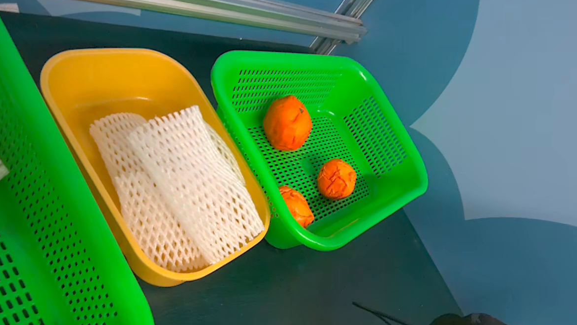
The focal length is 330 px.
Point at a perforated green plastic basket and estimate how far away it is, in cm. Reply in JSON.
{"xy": [360, 134], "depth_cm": 61.8}
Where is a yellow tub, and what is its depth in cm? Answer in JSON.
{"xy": [93, 82], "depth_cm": 35.2}
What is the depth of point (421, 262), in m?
0.634
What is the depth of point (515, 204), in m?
0.586
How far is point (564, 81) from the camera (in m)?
0.503
